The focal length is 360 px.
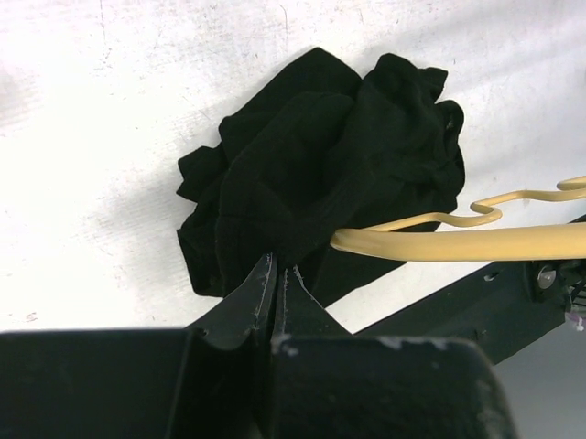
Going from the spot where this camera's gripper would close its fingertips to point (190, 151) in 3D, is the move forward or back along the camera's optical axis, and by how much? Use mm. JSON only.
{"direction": "forward", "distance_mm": 126}

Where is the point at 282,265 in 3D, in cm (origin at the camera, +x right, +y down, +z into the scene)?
(-0.3, 1.5, 13.0)

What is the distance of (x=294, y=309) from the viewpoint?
89 mm

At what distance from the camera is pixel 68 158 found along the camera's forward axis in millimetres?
249

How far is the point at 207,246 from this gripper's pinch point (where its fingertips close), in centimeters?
11.8

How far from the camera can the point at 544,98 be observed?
38.7cm

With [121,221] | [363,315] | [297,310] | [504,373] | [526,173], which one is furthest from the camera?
[504,373]

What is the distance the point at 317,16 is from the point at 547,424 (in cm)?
60.8

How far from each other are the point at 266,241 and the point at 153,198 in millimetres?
156

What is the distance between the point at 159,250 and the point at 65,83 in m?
0.132

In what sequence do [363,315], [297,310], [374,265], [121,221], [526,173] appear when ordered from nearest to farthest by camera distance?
[297,310] → [121,221] → [374,265] → [363,315] → [526,173]

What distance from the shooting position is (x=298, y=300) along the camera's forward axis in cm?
9.5

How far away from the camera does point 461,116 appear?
31.8cm

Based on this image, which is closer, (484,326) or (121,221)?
(121,221)

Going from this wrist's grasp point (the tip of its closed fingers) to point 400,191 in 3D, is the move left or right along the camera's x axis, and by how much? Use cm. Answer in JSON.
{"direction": "right", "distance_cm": 9.5}

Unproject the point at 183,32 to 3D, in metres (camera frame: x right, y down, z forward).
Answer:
(-0.078, -0.139, 0.258)

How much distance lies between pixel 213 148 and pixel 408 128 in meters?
0.150

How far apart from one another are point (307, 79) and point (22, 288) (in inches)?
10.24

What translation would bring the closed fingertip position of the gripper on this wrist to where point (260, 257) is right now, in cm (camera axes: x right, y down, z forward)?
(-0.8, -0.3, 0.2)

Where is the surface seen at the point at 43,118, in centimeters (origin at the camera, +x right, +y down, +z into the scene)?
(-16.7, -7.1, 24.0)

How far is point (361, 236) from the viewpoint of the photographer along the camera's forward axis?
0.506 ft

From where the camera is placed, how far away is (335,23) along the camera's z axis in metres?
0.295

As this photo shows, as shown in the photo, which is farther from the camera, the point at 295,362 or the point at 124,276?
the point at 124,276

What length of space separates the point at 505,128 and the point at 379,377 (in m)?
0.425

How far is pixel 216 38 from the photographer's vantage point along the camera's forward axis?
26.7 centimetres

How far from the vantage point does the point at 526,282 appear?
0.434 meters
